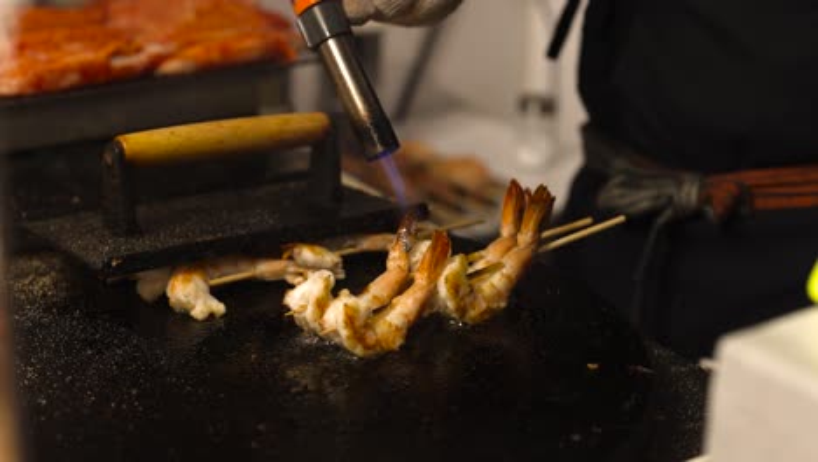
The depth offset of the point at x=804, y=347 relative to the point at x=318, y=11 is -22 centimetres.
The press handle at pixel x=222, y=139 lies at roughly 91 centimetres from the camera.
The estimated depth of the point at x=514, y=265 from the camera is 86 centimetres.
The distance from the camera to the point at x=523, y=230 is 88 centimetres.
